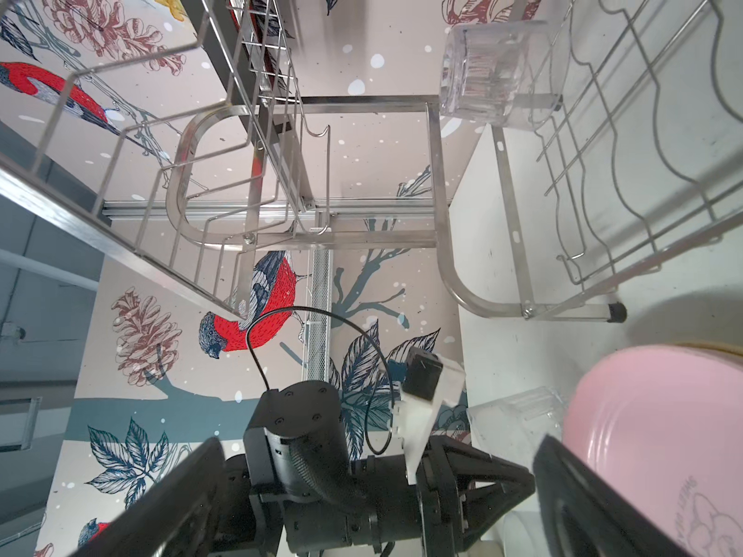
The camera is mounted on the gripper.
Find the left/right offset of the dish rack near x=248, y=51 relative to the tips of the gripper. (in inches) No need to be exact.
For the dish rack near x=248, y=51: 5in left.
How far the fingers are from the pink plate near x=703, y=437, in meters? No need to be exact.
Distance is 0.21m.
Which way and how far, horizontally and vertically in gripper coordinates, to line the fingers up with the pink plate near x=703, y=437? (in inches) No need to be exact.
Move 7in right and 3in down.
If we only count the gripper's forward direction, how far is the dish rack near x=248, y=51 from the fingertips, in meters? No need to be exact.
About 0.31m along the axis.
